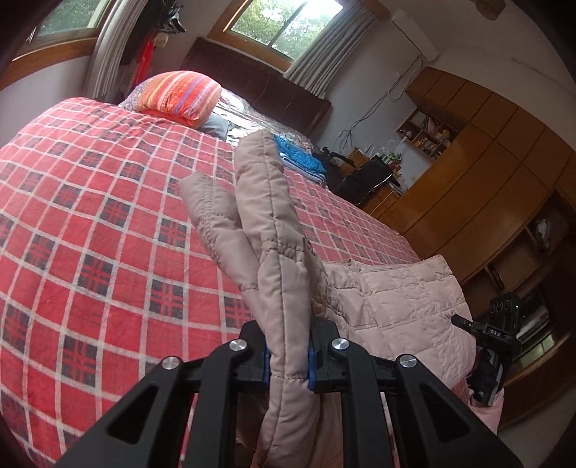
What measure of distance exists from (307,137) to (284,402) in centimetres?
275.1

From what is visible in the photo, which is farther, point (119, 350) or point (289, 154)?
point (289, 154)

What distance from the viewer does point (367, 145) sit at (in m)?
2.670

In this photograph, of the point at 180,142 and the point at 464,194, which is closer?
the point at 180,142

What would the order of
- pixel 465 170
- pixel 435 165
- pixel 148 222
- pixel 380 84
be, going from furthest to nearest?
1. pixel 380 84
2. pixel 435 165
3. pixel 465 170
4. pixel 148 222

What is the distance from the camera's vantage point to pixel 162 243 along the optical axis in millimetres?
262

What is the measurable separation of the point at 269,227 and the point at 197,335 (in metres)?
0.178

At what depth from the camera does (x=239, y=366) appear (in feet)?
0.244

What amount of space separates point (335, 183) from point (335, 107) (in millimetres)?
1022

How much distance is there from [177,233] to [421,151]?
9.809 feet

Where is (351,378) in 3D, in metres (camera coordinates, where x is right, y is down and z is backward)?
(0.022, 0.044, -0.063)

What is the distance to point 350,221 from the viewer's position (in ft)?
2.143

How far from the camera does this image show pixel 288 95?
2096 millimetres

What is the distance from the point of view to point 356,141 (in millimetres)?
2618

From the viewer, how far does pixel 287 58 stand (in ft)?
6.132

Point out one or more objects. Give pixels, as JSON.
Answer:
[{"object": "bed", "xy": [90, 215]}]

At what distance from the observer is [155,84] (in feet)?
2.731

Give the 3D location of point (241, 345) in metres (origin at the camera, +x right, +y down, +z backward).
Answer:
(-0.018, 0.039, -0.081)
